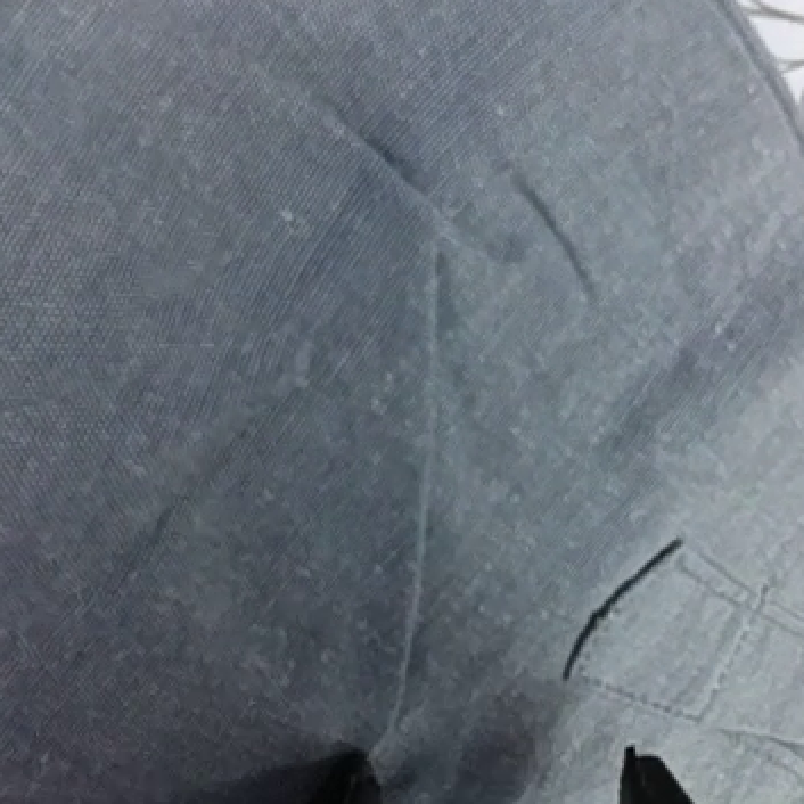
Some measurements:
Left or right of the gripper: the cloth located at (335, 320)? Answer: Left.
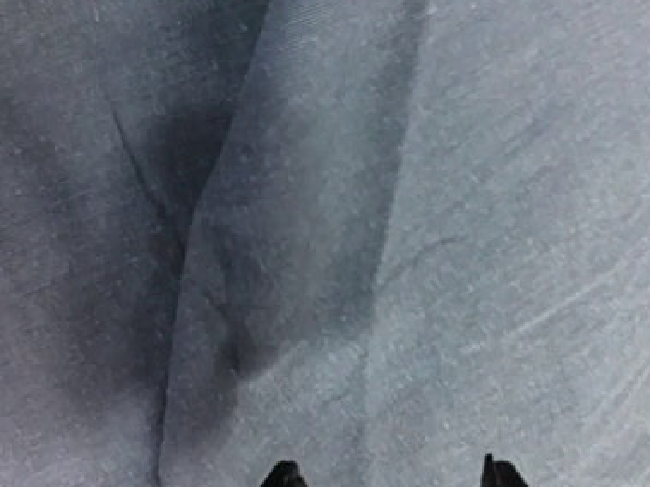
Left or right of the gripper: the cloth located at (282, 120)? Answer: Left.
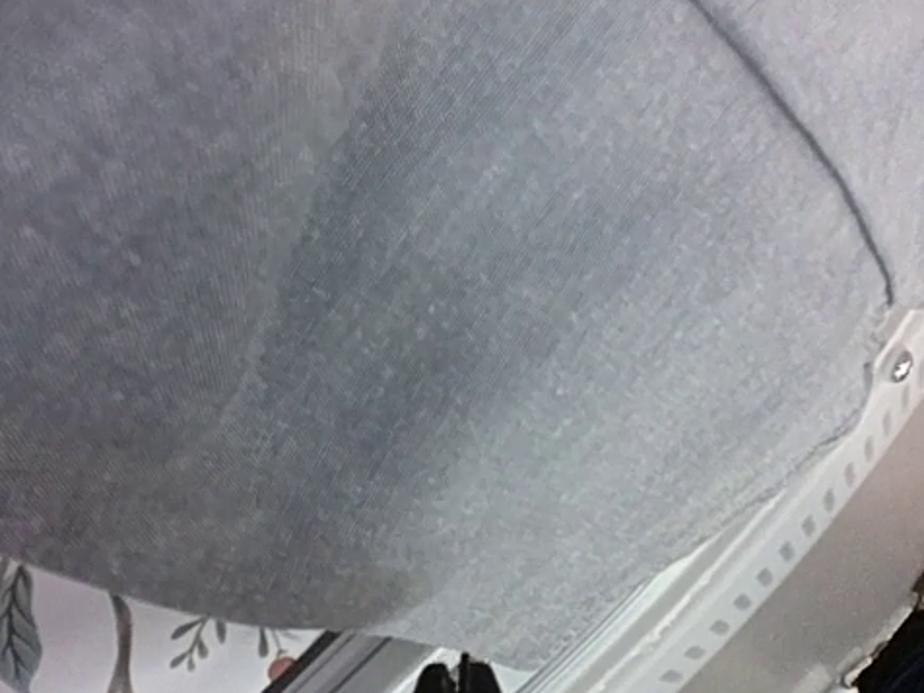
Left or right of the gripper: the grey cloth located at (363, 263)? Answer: Left.
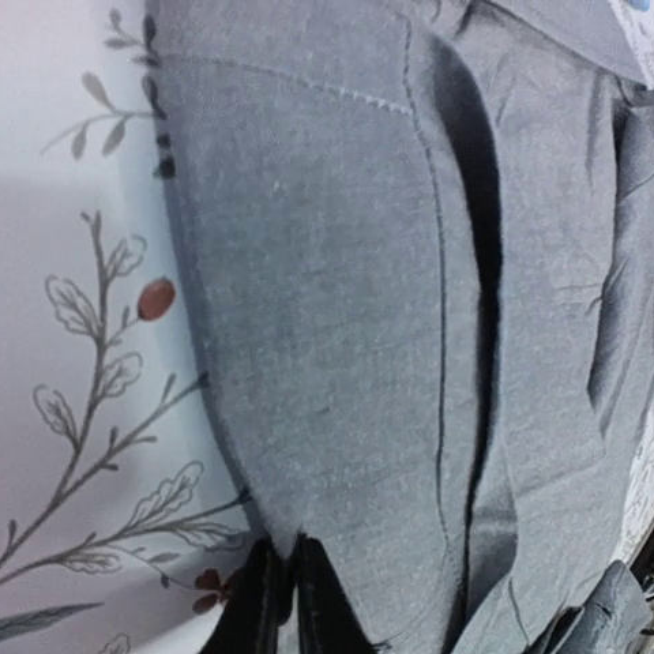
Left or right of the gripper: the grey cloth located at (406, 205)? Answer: Right.
